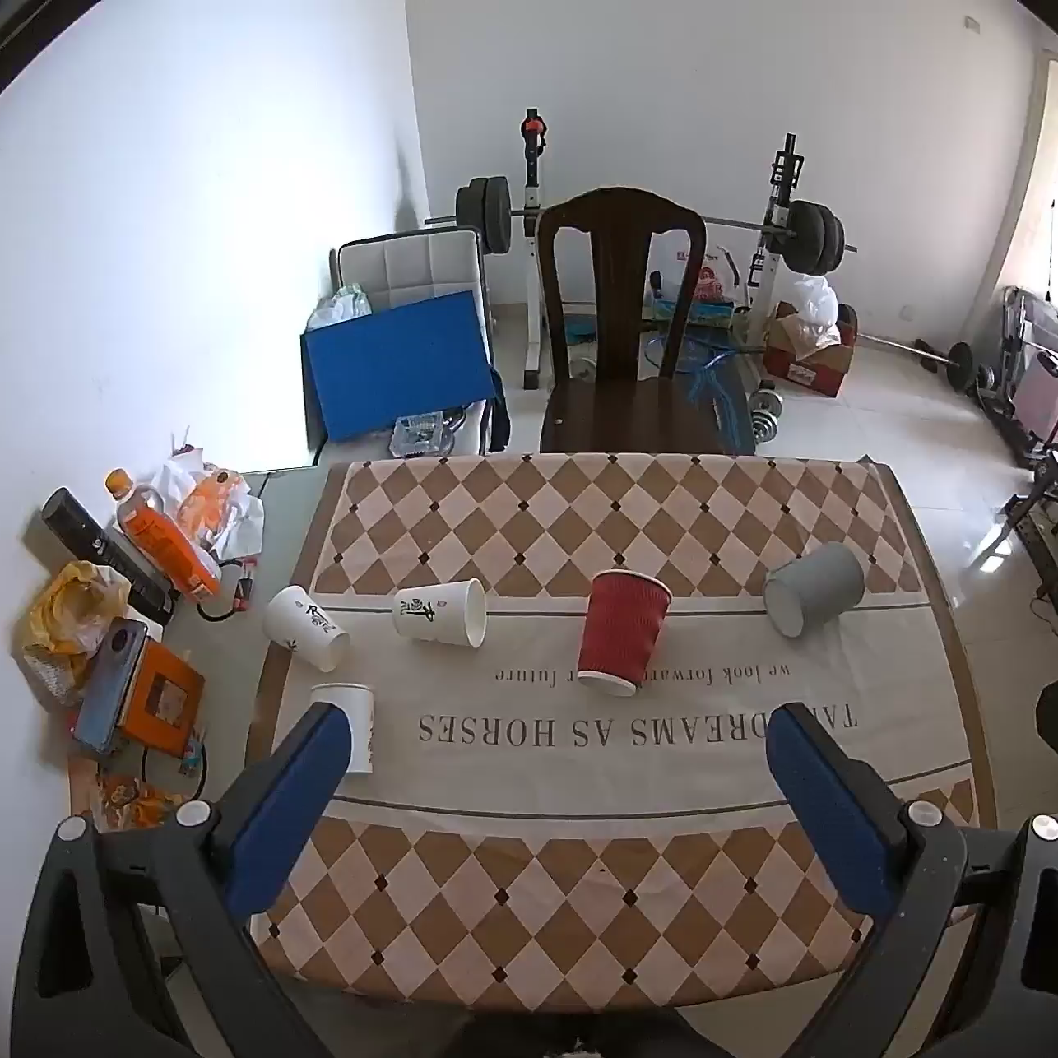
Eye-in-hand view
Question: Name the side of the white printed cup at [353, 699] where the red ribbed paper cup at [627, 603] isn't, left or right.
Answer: left

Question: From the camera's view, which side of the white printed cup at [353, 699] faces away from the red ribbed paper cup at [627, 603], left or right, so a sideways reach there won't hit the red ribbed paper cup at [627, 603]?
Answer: left

